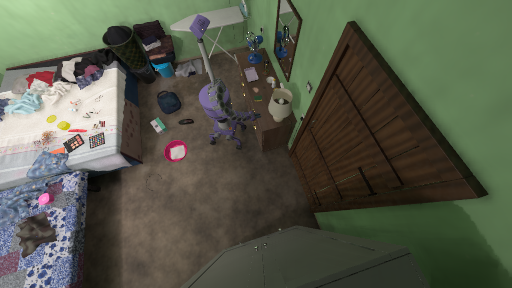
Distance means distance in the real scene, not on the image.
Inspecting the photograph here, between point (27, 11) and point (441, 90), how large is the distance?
14.141ft

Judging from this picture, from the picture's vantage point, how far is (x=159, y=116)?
3.143m

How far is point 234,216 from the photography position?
8.211 ft

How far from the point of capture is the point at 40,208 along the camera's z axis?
81.95 inches

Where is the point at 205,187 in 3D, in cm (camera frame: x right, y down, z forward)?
(-74.9, 64.5, 266.1)

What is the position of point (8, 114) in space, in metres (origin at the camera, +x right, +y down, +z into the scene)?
(-3.441, -0.410, 2.494)

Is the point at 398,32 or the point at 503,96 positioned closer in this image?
the point at 503,96

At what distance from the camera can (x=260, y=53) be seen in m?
2.589

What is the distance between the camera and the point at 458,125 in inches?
24.67

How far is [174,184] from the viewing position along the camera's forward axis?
2.685 metres

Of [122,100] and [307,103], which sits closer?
[307,103]

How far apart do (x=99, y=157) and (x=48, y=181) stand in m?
0.649

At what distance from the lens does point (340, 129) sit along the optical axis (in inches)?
50.82

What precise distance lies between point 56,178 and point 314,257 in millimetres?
3050

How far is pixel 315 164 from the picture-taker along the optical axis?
1.919 meters

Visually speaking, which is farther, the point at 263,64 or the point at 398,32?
the point at 263,64

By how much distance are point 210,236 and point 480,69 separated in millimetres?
2705

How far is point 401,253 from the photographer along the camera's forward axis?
596mm

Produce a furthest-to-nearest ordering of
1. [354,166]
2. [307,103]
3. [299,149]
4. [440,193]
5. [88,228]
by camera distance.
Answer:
[88,228] > [299,149] > [307,103] > [354,166] > [440,193]

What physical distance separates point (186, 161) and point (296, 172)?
67.65 inches

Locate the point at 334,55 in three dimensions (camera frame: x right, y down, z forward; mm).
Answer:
(481, -542, 1099)

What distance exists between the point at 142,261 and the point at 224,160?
1665 millimetres

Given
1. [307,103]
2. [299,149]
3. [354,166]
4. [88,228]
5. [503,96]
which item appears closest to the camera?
[503,96]
